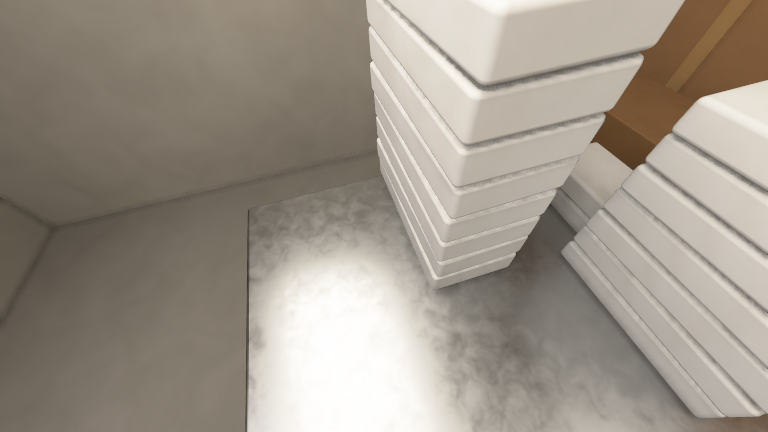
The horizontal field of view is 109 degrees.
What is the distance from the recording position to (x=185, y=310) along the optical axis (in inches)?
72.27

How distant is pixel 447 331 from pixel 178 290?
1.963 m

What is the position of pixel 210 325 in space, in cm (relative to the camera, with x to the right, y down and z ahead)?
(-111.7, 70.5, 176.6)

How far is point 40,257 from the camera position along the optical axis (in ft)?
7.097

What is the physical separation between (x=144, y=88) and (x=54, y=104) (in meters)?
0.522

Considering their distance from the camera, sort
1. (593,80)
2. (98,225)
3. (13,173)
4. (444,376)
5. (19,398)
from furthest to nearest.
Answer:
(98,225) > (13,173) > (19,398) > (444,376) > (593,80)

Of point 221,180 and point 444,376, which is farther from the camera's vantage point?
point 221,180

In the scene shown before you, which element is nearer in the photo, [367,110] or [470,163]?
[470,163]

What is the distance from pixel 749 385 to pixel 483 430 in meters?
0.564

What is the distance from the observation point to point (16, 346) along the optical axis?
1.751m

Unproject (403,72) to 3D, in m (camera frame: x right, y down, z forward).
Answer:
(0.046, -0.341, 0.652)

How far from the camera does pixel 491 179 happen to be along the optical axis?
560 mm

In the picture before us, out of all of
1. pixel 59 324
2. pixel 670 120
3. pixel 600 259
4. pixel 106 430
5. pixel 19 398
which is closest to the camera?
pixel 600 259

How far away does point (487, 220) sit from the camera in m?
0.670

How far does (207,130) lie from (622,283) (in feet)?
8.457

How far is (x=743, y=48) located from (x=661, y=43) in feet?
1.056

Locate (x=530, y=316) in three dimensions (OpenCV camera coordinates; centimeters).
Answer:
(46.9, 32.2, 87.9)

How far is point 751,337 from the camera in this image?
549 millimetres

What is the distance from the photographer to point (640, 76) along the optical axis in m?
1.383

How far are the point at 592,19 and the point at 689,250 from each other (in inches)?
23.67

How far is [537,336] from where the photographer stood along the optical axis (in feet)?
2.763

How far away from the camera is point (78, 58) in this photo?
1.588m

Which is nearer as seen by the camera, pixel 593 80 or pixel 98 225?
pixel 593 80
